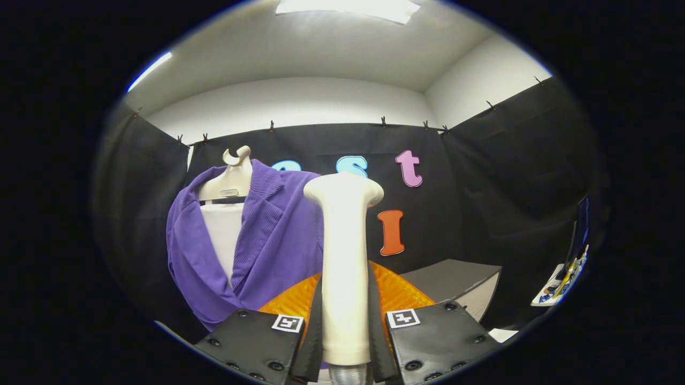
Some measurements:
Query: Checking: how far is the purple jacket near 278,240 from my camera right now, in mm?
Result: About 293 mm
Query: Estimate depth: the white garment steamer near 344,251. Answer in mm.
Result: About 118 mm
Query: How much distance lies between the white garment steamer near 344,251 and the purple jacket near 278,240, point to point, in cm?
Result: About 21.8 cm
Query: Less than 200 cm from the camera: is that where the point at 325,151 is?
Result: Yes
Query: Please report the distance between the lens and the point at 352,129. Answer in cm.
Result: About 111.5 cm
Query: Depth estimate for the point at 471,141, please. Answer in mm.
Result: About 1015 mm
